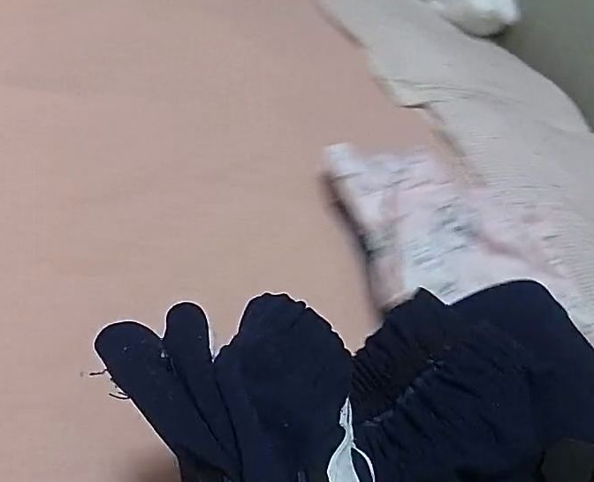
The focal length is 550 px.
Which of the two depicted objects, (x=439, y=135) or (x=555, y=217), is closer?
(x=555, y=217)

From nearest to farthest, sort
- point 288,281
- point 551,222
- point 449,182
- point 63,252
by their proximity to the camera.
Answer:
point 63,252 < point 288,281 < point 449,182 < point 551,222

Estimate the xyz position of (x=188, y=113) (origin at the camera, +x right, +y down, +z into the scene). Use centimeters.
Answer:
(-8.2, -10.2, 41.3)

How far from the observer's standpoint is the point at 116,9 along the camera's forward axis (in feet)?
1.669

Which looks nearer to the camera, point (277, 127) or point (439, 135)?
point (277, 127)

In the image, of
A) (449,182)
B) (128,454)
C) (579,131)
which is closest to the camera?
(128,454)

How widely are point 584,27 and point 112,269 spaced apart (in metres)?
0.932

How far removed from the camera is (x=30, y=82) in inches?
14.10

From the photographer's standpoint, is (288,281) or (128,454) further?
(288,281)

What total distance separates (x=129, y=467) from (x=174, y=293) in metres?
0.102

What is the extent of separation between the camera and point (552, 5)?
0.884 meters

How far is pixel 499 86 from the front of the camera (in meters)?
0.756

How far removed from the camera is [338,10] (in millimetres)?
809

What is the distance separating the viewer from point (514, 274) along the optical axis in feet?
1.319

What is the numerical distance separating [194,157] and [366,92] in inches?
12.34

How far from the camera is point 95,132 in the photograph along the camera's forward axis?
1.134 ft

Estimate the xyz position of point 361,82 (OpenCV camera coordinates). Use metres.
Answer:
(0.078, -0.194, 0.639)

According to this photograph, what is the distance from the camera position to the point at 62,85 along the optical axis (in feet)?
1.219

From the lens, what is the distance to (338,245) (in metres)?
0.374

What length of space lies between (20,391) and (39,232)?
96 millimetres

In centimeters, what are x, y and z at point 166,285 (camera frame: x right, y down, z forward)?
(-6.8, 2.3, 28.0)

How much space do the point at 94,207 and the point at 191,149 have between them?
103mm

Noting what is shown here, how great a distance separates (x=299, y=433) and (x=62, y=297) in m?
0.169
